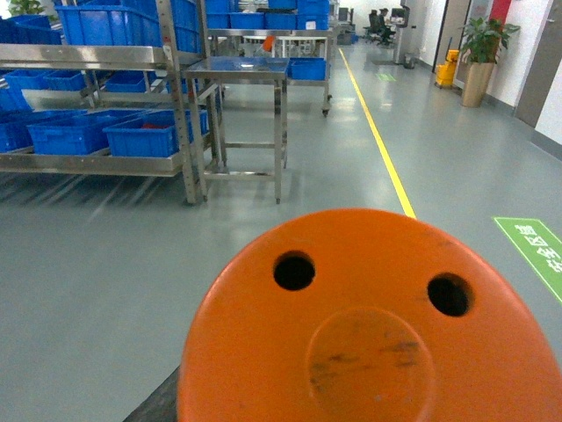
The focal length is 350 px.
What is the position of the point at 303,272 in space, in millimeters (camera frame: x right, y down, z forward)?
(4, 14, 89)

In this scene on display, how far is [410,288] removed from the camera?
0.248ft

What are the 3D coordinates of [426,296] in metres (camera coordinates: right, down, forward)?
(0.030, 0.017, 0.075)

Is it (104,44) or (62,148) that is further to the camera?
(62,148)

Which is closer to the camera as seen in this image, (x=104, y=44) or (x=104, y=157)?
(x=104, y=44)

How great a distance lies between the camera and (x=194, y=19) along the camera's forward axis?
7.427ft

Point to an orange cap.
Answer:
(368, 334)

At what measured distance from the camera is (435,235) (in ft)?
0.274

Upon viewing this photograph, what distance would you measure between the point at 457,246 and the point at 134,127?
2.413 m

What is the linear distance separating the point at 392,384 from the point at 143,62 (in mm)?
1884

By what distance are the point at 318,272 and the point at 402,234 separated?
0.022 m

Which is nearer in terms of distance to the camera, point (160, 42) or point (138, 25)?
point (138, 25)

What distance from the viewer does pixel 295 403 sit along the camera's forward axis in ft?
0.206

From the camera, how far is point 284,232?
3.35 inches

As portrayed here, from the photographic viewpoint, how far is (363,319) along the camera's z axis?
0.071 metres

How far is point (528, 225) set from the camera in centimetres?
206.2

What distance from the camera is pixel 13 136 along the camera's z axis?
2.032 metres
